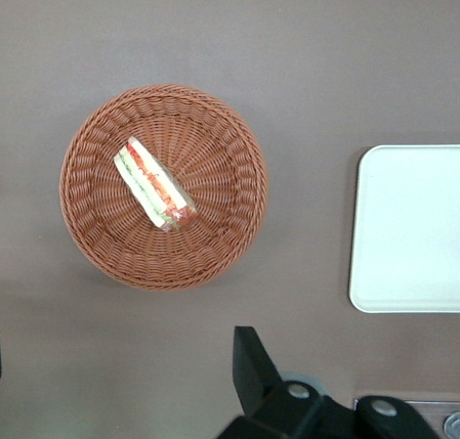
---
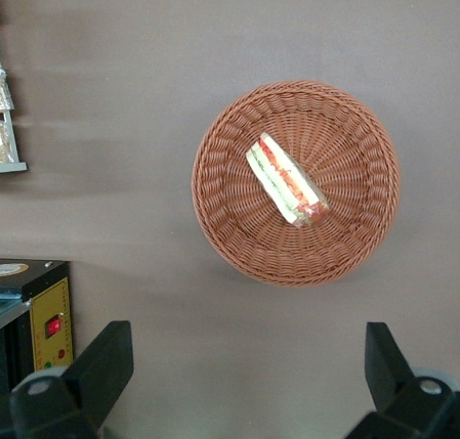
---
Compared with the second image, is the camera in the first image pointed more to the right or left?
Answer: Right.
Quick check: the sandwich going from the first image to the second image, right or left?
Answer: Right.
